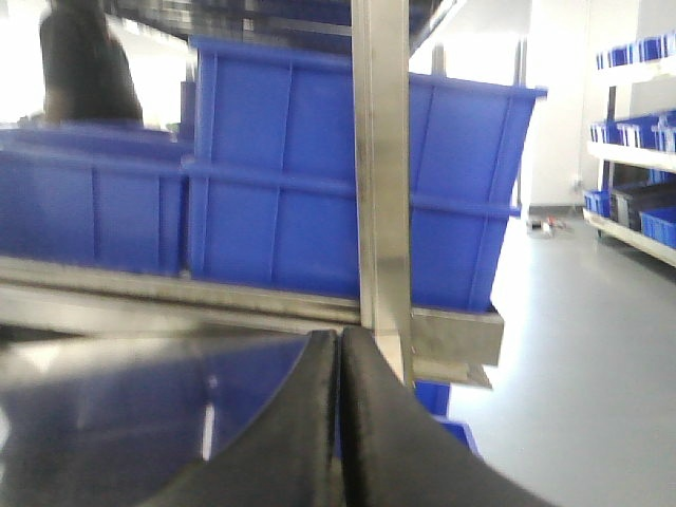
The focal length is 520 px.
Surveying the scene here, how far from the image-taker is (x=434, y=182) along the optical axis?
2.323ft

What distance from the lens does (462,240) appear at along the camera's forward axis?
2.365ft

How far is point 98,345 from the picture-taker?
0.63 metres

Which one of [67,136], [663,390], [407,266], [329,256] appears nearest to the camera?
[407,266]

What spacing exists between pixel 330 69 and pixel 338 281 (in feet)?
0.95

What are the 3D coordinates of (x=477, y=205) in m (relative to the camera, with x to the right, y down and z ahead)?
(0.188, -0.043, 0.696)

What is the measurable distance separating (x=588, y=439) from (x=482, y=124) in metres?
1.44

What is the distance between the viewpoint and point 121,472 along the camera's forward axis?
412 mm

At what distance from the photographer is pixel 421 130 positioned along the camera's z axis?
68.9 cm

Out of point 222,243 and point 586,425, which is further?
point 586,425

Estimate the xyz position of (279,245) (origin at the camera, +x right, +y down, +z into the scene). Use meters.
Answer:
(-0.081, 0.011, 0.741)

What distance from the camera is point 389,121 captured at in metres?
0.60

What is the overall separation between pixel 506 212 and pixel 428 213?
0.10 m

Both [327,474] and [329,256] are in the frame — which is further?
[329,256]

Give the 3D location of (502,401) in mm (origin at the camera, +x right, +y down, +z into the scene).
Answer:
(610, 605, 1935)

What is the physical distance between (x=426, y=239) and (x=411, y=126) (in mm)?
155

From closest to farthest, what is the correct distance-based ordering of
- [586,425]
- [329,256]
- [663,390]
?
[329,256], [586,425], [663,390]

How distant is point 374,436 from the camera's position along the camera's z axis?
0.242ft

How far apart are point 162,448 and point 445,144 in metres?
0.49

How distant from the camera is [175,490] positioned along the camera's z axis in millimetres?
63

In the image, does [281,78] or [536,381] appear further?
[536,381]

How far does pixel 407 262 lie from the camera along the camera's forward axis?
2.080ft

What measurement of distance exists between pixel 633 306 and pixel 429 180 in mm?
2537
